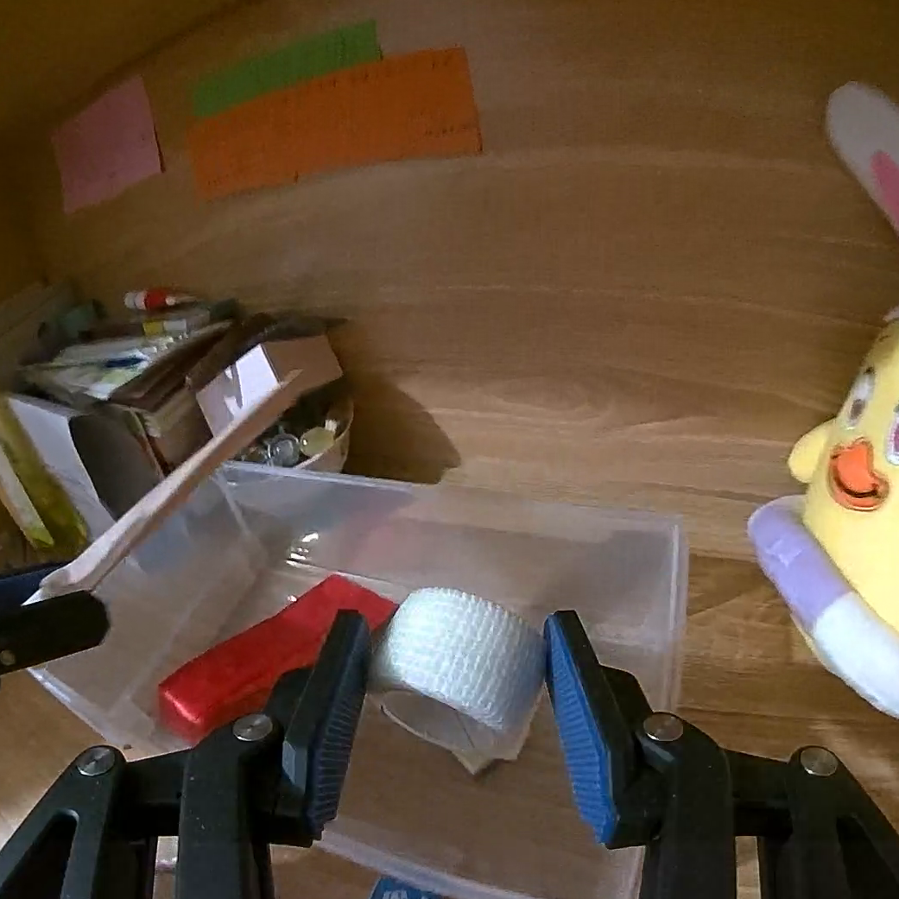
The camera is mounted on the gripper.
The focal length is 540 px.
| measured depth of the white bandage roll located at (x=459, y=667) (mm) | 102 |
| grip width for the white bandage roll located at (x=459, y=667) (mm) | 37 |
